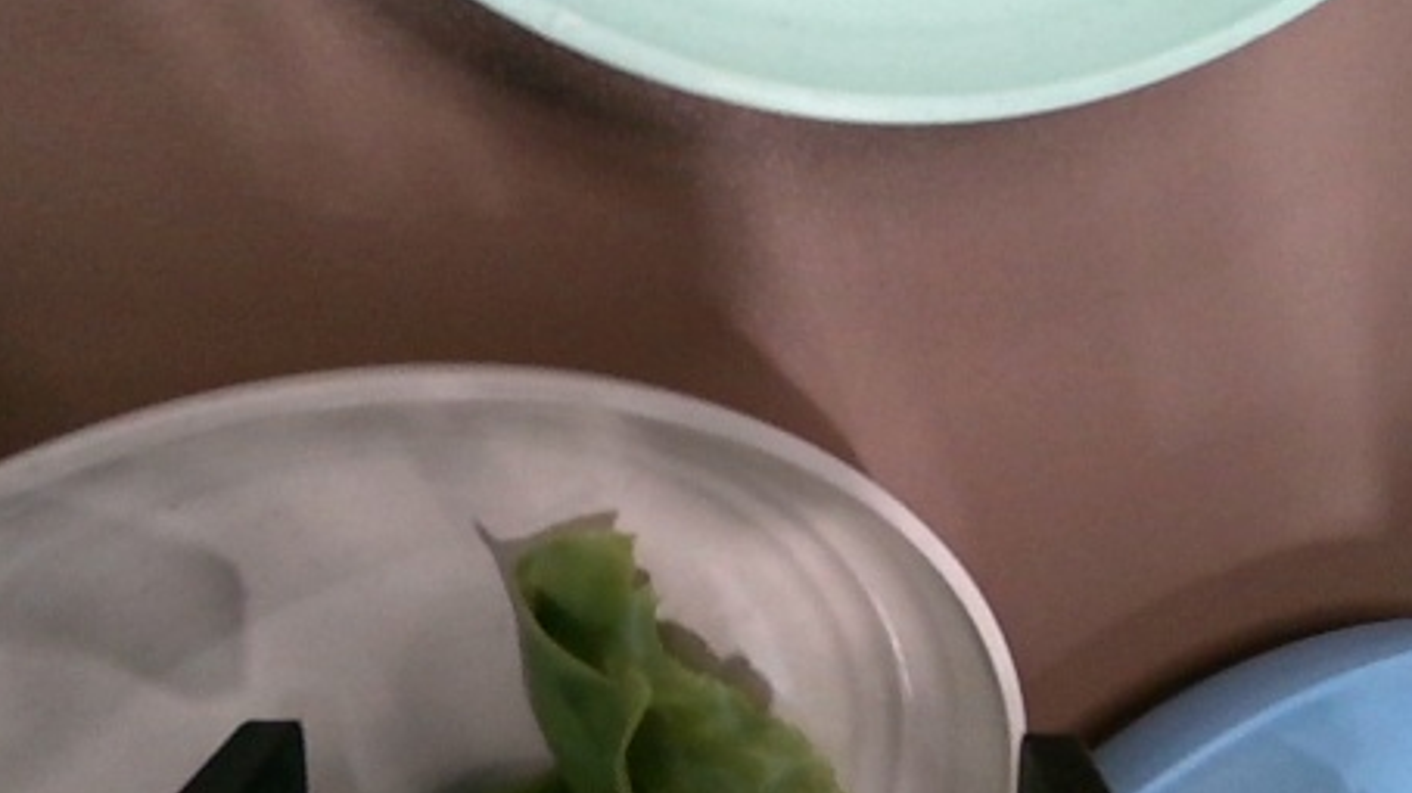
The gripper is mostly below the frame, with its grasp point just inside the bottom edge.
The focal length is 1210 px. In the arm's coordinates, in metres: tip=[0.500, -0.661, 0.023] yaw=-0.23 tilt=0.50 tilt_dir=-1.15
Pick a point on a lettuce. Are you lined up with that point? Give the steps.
Lettuce: pixel (639, 788)
Spot straight below the gripper: (646, 738)
Offset right in the picture ≈ -0.001 m
Offset up in the picture ≈ -0.012 m
Picture right, in the arm's axes = (cos(yaw), sin(yaw)) = (cos(-0.23), sin(-0.23)) = (0.974, -0.228)
Picture up, in the arm's axes = (-sin(yaw), cos(yaw)) = (0.228, 0.974)
Move = offset right · picture right + offset up · picture up = -0.001 · (0.974, -0.228) + (-0.012) · (0.228, 0.974) = (-0.004, -0.011) m
New position = tip + move = (0.500, -0.661) + (-0.004, -0.011) = (0.496, -0.672) m
Length of the move = √((-0.004)² + (-0.011)²) = 0.012 m
Lined up (within 0.02 m)? 0.012 < 0.02, so yes
